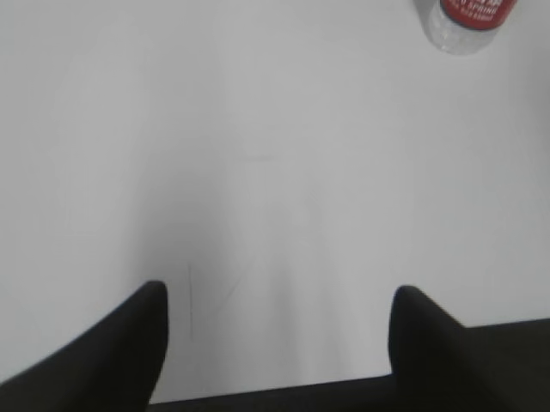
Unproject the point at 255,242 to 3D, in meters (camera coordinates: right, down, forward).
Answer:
(-0.015, 0.039, 0.322)

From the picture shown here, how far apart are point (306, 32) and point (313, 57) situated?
0.101 feet

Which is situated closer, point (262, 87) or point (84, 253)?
point (84, 253)

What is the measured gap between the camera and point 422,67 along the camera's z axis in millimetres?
386

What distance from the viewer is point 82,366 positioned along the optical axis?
0.07 meters

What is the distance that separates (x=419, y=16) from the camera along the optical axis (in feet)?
1.35

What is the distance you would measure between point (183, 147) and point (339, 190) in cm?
13.6

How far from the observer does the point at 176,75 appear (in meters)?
0.39

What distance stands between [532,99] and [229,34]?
0.28 meters

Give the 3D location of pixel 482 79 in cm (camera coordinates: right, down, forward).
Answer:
(18.4, -10.0, 37.8)

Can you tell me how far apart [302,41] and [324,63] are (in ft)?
0.11

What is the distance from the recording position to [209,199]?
338 mm

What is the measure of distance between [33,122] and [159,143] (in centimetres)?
11.6

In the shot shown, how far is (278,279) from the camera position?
31.0cm

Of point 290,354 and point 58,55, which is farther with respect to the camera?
point 58,55

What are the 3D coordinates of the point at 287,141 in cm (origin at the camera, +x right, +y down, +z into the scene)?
(1.1, -4.3, 35.8)

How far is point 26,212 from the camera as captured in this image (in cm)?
33.9

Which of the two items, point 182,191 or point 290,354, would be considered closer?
point 290,354

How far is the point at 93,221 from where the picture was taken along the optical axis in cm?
33.4

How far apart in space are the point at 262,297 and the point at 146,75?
229mm

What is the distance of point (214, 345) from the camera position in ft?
0.96

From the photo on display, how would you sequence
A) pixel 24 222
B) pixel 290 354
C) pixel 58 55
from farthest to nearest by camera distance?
pixel 58 55 → pixel 24 222 → pixel 290 354

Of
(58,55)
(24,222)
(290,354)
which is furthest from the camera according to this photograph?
(58,55)
